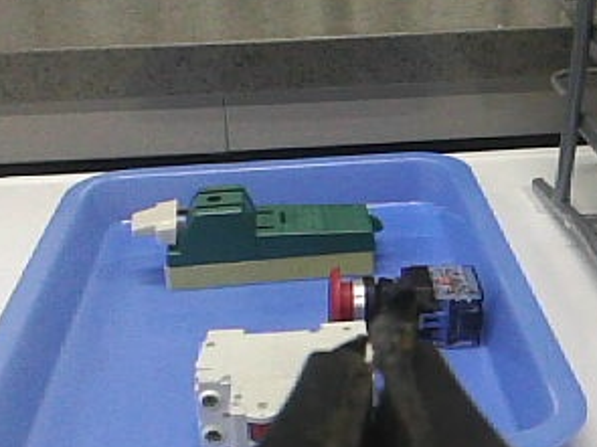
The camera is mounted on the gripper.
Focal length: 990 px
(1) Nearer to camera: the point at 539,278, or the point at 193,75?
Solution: The point at 539,278
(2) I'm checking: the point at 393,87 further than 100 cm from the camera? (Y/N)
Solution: N
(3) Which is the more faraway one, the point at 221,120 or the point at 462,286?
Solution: The point at 221,120
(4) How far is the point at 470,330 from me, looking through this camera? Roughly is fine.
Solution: 50 cm
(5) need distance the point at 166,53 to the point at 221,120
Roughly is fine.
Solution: 7 cm
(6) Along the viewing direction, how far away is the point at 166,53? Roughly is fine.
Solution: 73 cm
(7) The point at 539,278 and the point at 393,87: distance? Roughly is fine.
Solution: 23 cm
